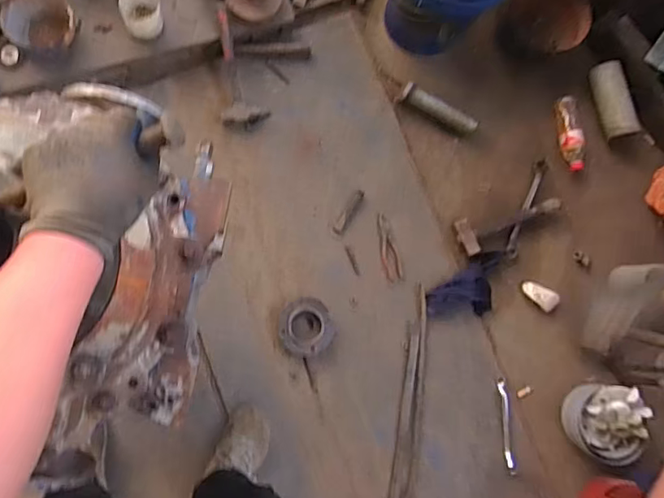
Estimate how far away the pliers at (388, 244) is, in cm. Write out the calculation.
Opposite edges: (378, 213), (395, 282)
True size parallel to the image plane ≈ 20.2 cm
Size in the image = √((395 − 378)² + (282 − 213)²) = 71 px
Focal length ≈ 500 px
Distance from the camera = focal length × true size ÷ size in the image = 500 × 20.2 ÷ 71 = 142.3 cm
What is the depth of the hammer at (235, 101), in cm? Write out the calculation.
Opposite edges: (217, 7), (264, 119)
True size parallel to the image plane ≈ 34.3 cm
Size in the image = √((264 − 217)² + (119 − 7)²) = 121 px
Distance from the camera = focal length × true size ÷ size in the image = 500 × 34.3 ÷ 121 = 141.7 cm
